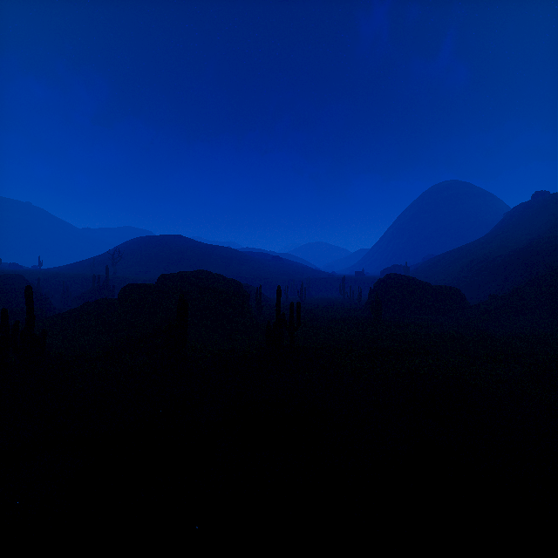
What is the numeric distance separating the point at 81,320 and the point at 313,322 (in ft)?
64.6

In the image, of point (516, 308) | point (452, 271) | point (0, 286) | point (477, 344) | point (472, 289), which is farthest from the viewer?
point (452, 271)

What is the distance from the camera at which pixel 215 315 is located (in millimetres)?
24172

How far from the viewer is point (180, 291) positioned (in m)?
25.8

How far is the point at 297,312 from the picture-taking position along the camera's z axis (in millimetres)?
14711

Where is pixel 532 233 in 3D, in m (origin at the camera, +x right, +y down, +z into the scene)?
(52.00, -9.40, 57.28)

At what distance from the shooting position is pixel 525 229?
201ft

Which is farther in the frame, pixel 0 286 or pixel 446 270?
pixel 446 270

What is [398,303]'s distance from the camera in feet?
113

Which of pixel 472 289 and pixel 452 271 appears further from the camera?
pixel 452 271

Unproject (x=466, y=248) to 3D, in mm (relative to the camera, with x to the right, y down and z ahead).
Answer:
(46846, -7500, 69562)

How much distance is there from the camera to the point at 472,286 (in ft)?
159

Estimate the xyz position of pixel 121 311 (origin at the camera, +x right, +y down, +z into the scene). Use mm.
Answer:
(-12647, 2628, 22422)

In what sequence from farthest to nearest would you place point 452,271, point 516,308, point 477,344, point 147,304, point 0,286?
point 452,271 → point 0,286 → point 516,308 → point 147,304 → point 477,344

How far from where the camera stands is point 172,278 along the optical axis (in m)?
27.9

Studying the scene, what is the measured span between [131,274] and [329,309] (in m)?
52.2

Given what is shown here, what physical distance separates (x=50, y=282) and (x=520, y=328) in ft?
226

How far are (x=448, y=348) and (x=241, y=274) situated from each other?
6266 centimetres

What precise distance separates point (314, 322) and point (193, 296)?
38.0ft

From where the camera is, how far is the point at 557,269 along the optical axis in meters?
31.3

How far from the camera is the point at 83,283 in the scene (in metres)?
53.7

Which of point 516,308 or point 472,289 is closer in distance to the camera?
point 516,308

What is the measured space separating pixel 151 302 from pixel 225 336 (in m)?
7.35
